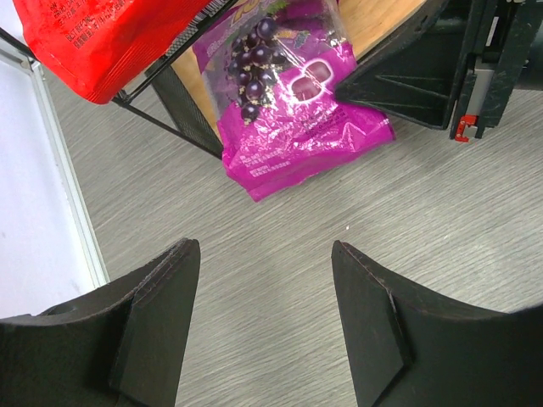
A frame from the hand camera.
Operator: What's nearer the fingertips, the purple bag at 274,59 or the red bag at 97,44?
Robot: That's the red bag.
